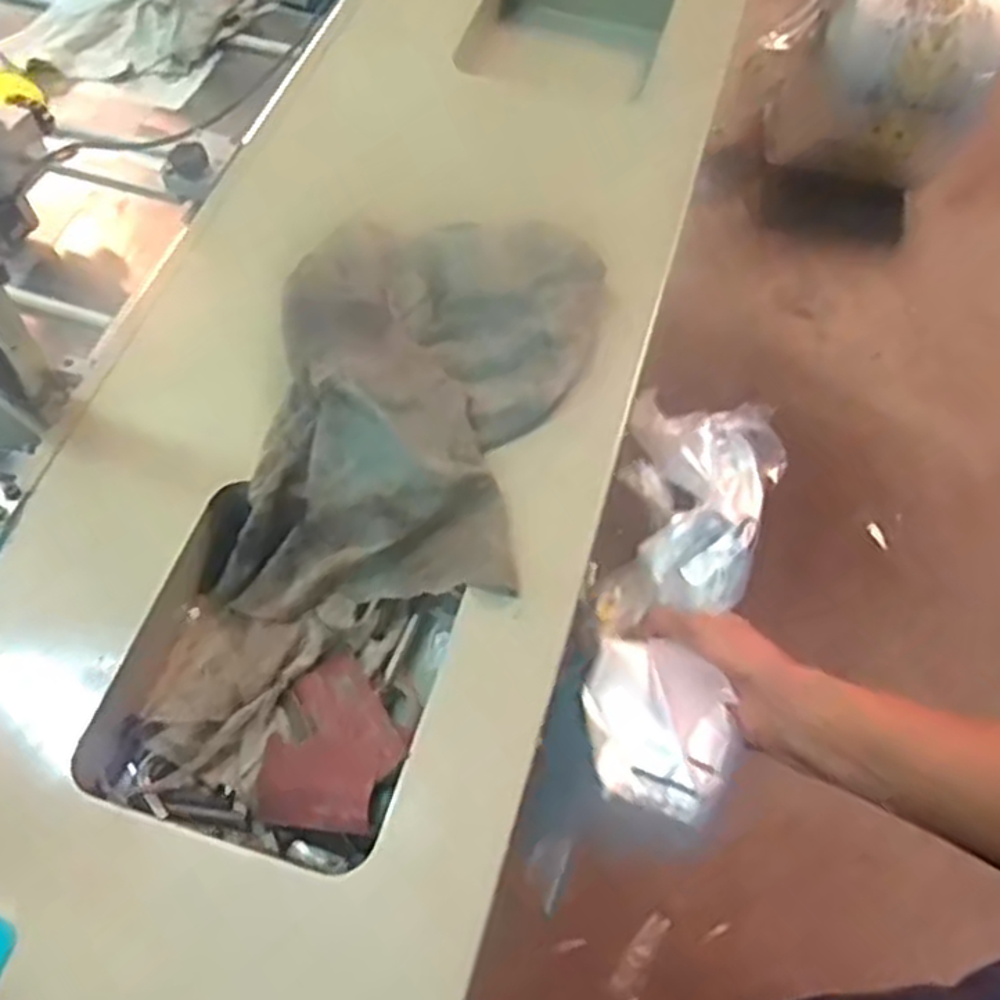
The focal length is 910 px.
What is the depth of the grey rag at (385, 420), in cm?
57.5
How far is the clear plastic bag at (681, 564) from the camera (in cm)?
58.6
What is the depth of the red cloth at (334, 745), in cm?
48.8
